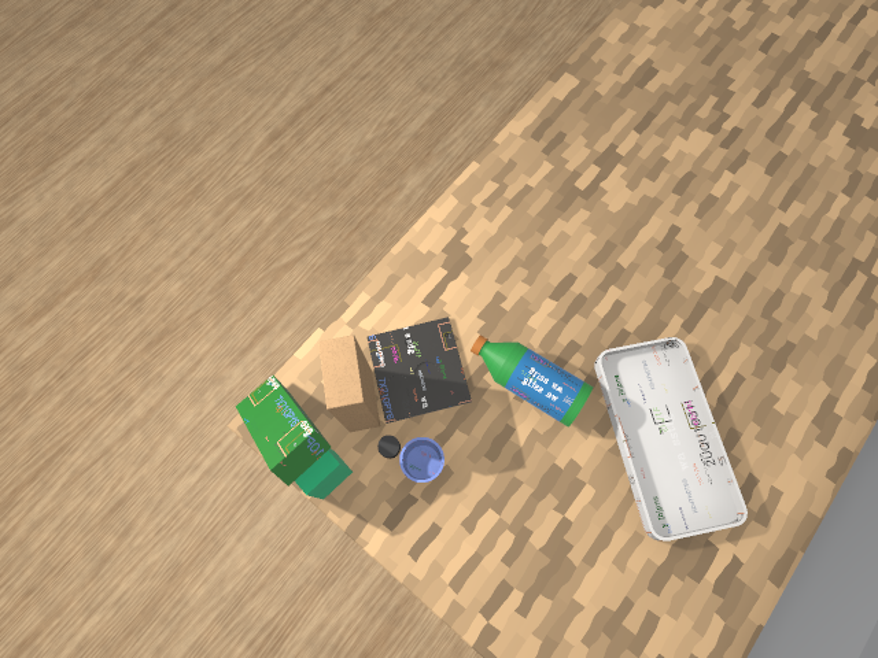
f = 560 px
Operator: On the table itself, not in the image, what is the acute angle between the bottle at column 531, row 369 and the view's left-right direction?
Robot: Around 33°.
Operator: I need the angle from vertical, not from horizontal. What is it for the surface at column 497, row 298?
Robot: Around 90°.
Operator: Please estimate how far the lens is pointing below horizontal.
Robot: Around 70°.
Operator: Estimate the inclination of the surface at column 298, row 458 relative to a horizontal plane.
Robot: Around 50°.
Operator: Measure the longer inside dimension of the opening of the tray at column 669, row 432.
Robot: Around 27.2 centimetres.
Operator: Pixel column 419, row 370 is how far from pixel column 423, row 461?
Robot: Around 13.9 centimetres.
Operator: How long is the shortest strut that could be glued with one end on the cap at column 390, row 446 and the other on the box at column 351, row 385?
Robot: Around 1.9 centimetres.
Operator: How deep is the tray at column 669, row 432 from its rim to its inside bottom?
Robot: Around 2.0 centimetres.
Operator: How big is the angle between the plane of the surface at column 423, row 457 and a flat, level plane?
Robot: Around 0°.
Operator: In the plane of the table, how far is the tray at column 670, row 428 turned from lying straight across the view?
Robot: Around 79°.
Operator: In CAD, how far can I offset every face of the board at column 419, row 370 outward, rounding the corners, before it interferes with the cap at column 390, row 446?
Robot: Around 2.1 centimetres.
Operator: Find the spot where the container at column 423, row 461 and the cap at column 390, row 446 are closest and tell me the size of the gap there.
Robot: Around 0.8 centimetres.
